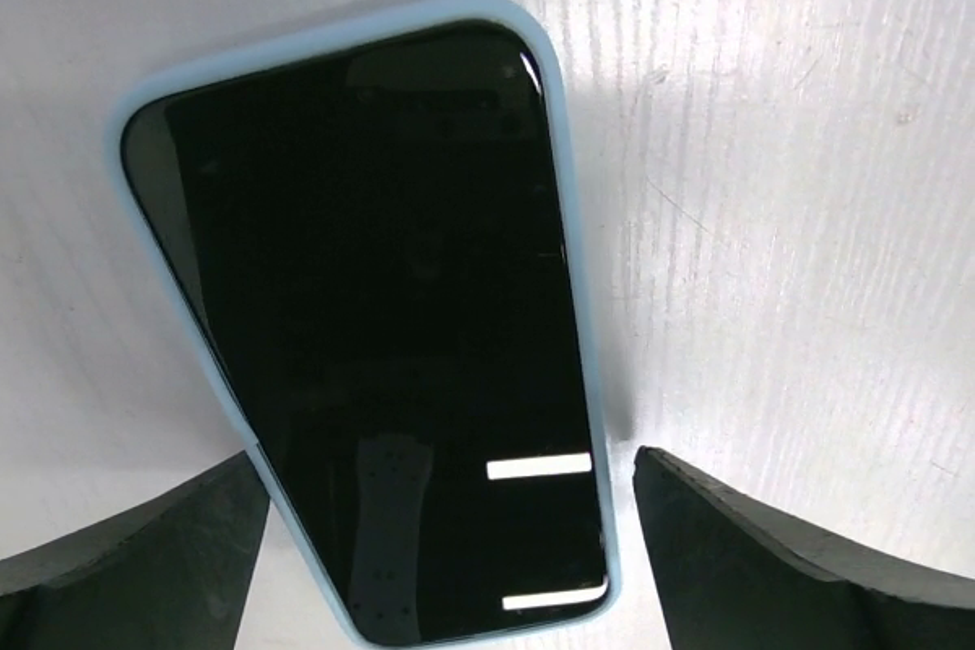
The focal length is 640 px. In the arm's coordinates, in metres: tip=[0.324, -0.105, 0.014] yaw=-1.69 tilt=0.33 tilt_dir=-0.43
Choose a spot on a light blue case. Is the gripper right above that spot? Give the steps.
Light blue case: pixel (377, 23)
Where the gripper would land: (451, 460)
Offset right in the picture ~ -0.011 m
Offset up in the picture ~ 0.089 m
Picture right, in the arm's axes = (cos(yaw), sin(yaw)) = (cos(-1.69), sin(-1.69)) = (-0.119, -0.993)
Picture up, in the arm's axes = (-sin(yaw), cos(yaw)) = (0.993, -0.119)
Move = offset right * picture right + offset up * picture up = -0.011 * (-0.119, -0.993) + 0.089 * (0.993, -0.119) = (0.090, 0.000) m
Target = tip + move = (0.324, -0.105) + (0.090, 0.000) = (0.414, -0.105) m
Distance to move = sqrt(0.090**2 + 0.000**2) = 0.090 m
Lined up (within 0.02 m)? 0.090 >= 0.02, so no
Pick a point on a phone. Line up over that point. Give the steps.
Phone: pixel (348, 189)
Where the gripper would land: (451, 460)
Offset right in the picture ~ -0.018 m
Offset up in the picture ~ 0.064 m
Picture right, in the arm's axes = (cos(yaw), sin(yaw)) = (cos(-1.69), sin(-1.69)) = (-0.119, -0.993)
Picture up, in the arm's axes = (-sin(yaw), cos(yaw)) = (0.993, -0.119)
Move = offset right * picture right + offset up * picture up = -0.018 * (-0.119, -0.993) + 0.064 * (0.993, -0.119) = (0.066, 0.010) m
Target = tip + move = (0.324, -0.105) + (0.066, 0.010) = (0.390, -0.095) m
Distance to move = sqrt(0.066**2 + 0.010**2) = 0.067 m
Lined up before the move (within 0.02 m)? 0.067 >= 0.02, so no
